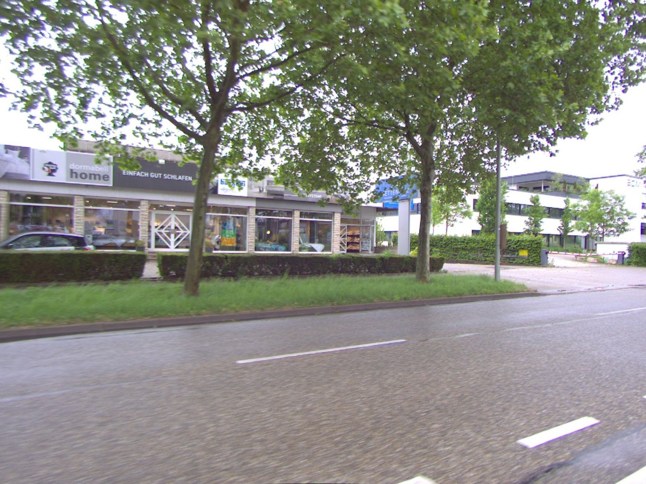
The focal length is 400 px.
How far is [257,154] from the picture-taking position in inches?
666

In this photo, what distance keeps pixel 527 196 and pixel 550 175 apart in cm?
1031

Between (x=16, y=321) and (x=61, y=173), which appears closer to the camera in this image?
(x=16, y=321)

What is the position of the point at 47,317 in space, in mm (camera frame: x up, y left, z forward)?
(-1342, 5080, 7237)

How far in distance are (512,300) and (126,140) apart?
41.5ft

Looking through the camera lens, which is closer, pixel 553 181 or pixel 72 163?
pixel 72 163

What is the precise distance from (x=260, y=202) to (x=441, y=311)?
653 inches

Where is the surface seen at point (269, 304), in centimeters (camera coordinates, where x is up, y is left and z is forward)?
(-142, 127, 931)

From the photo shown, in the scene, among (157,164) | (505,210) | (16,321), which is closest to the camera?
(16,321)

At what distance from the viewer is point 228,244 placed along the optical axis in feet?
88.7

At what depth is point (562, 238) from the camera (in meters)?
52.5

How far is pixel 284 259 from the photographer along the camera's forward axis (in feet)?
51.9

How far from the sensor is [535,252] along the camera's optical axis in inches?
1047

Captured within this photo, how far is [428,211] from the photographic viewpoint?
46.1 feet

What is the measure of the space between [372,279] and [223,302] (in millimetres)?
5826

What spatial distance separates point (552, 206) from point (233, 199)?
5081 cm

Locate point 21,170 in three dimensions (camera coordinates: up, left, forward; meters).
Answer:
(3.15, 13.88, 18.13)

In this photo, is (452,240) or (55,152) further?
(452,240)

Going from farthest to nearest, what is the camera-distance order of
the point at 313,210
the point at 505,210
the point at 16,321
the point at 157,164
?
the point at 505,210
the point at 313,210
the point at 157,164
the point at 16,321

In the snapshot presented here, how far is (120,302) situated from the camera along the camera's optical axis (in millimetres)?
8141

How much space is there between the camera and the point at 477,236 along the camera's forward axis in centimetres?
3050

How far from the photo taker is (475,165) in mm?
14762

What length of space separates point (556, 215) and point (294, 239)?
42284 mm
